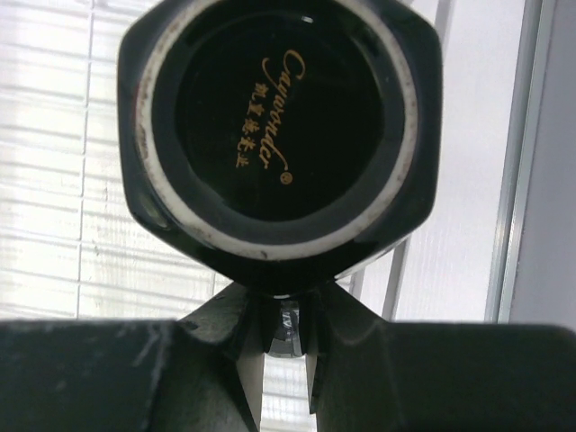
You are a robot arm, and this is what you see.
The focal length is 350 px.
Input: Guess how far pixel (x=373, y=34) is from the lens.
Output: 5.7 cm.
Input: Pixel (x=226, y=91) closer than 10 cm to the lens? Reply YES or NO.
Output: YES.
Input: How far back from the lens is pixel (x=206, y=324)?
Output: 7.5 cm.
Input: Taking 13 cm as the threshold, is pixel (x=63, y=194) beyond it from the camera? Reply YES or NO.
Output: YES.
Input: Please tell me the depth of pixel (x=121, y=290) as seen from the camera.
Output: 26.4 cm.
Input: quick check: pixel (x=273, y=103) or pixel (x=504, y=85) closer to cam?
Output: Pixel (x=273, y=103).
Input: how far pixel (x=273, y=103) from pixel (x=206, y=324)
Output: 4.8 cm.
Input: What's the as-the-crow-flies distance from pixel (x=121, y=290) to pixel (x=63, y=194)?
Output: 8.1 cm.
